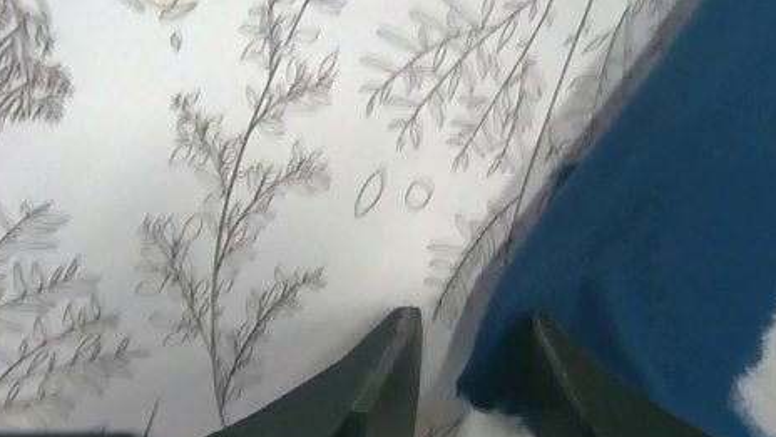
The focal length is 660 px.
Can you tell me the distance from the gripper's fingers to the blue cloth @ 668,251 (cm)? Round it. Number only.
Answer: 5
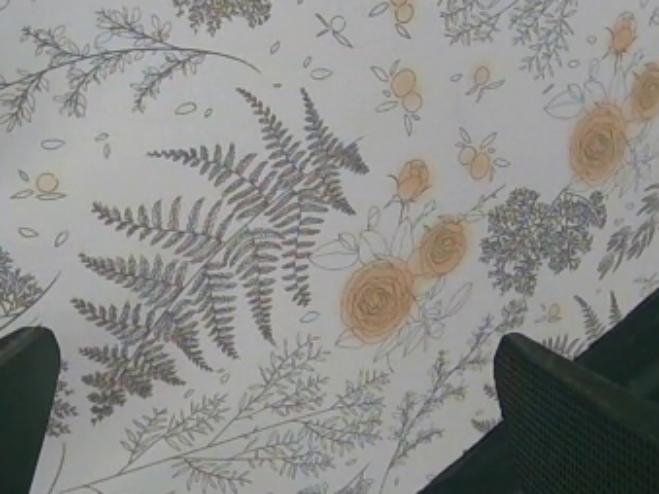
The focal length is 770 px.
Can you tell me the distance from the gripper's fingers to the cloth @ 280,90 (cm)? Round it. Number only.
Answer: 18
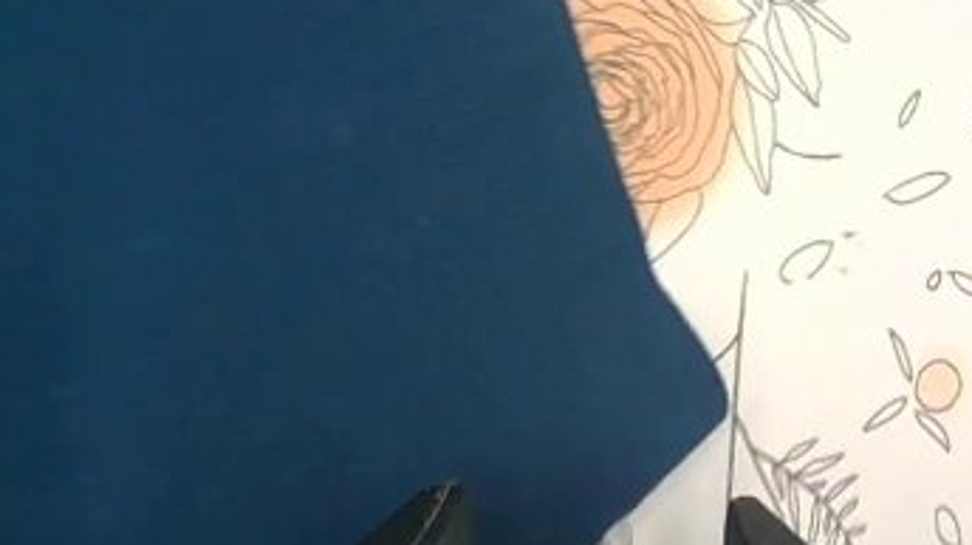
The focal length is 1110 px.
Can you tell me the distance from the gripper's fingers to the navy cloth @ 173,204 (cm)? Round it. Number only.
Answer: 7
